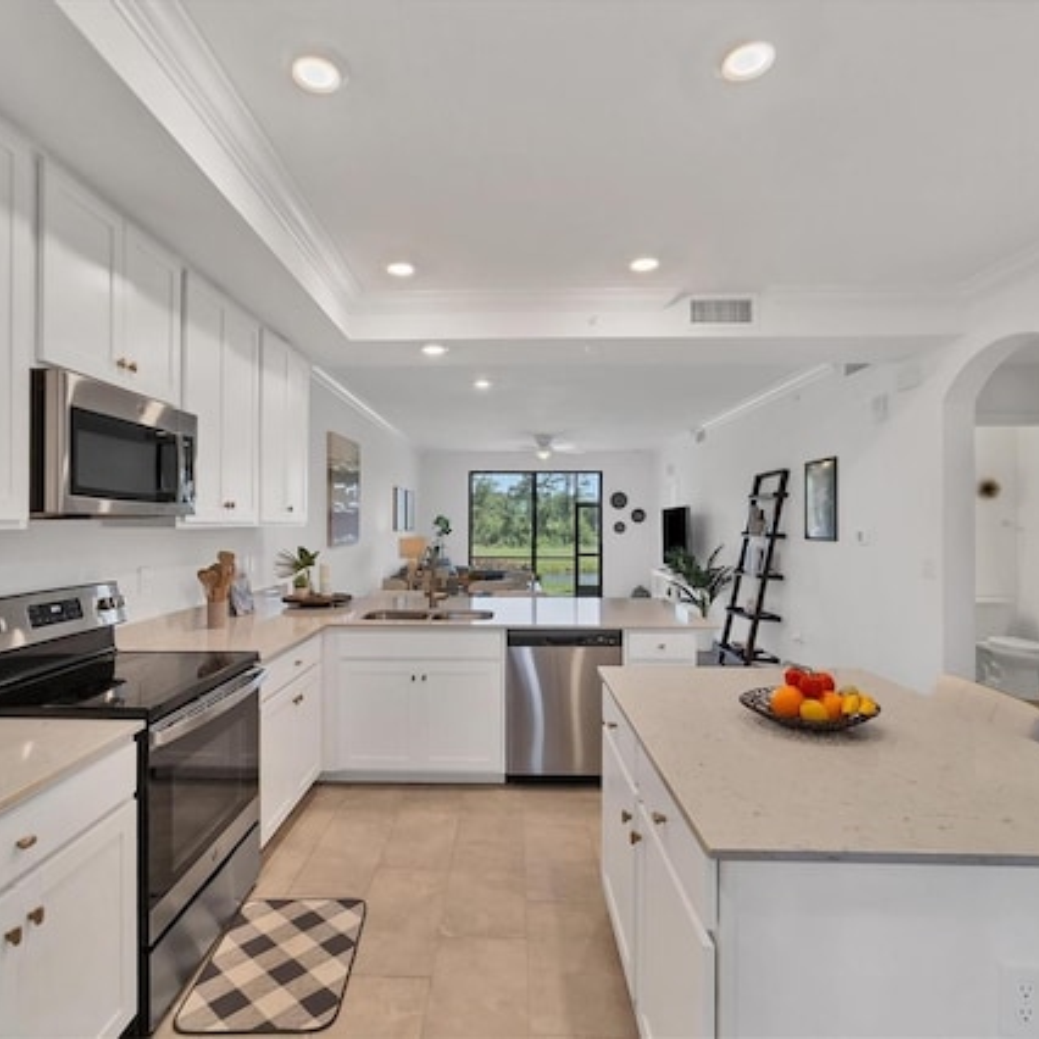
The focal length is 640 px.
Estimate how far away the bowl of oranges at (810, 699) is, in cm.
161.8
